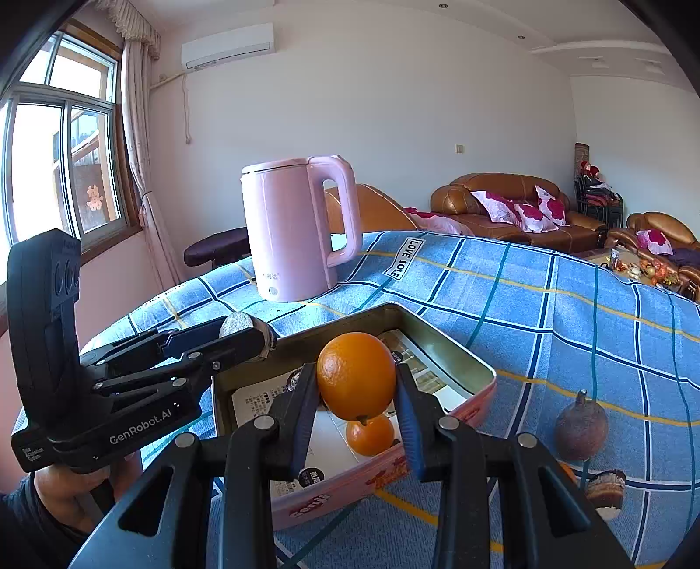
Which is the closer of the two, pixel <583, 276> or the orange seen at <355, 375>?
Should be the orange seen at <355, 375>.
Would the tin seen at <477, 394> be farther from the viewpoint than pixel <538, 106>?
No.
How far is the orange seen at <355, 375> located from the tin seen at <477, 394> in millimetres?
About 105 mm, straight-line.
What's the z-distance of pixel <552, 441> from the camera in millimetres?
Approximately 146 mm.
